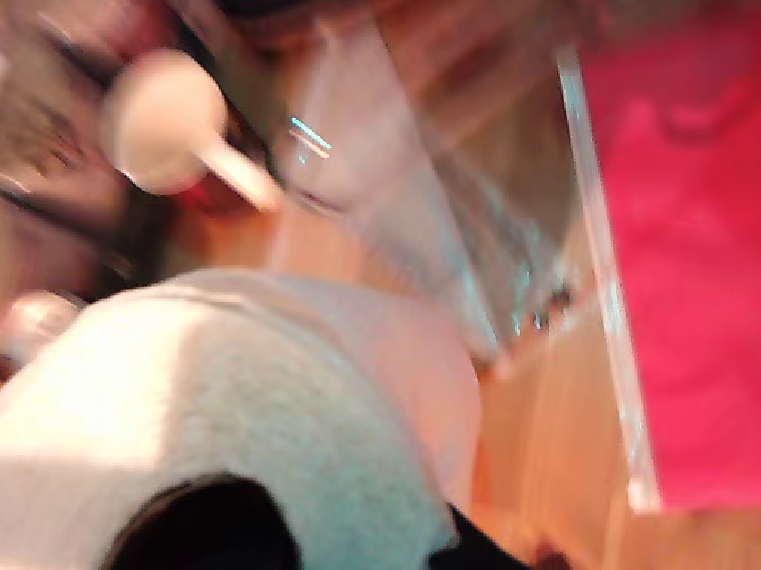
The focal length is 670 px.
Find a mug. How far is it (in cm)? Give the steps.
Location: (163, 125)
Endpoints: (132, 180), (227, 121)
Size in the image = √((227 − 132)² + (180 − 121)²) = 112 px
Real size ≈ 7.4 cm
Depth = focal length × real size / size in the image = 670 × 7.4 / 112 = 44.3 cm
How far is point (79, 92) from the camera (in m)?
0.43
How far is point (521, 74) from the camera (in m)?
0.42
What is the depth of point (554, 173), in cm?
39.9
